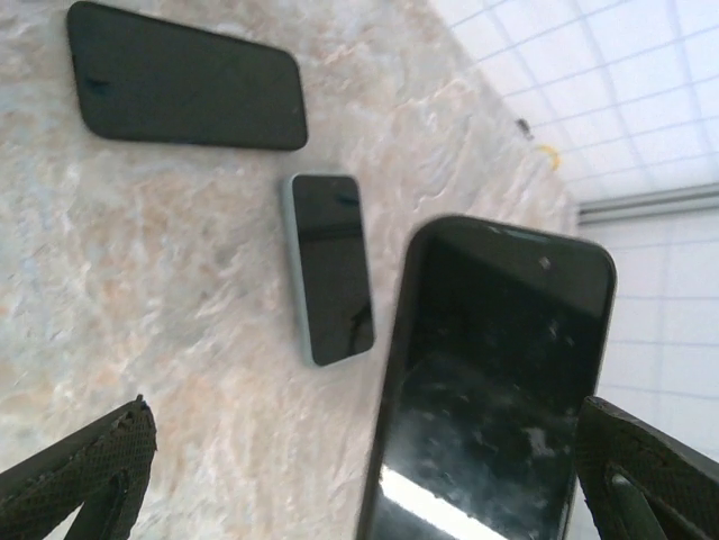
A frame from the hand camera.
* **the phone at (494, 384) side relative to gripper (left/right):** right
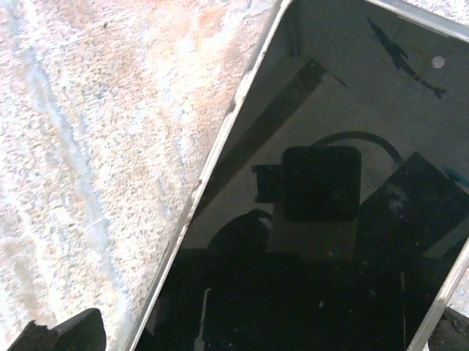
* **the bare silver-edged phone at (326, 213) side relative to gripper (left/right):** right
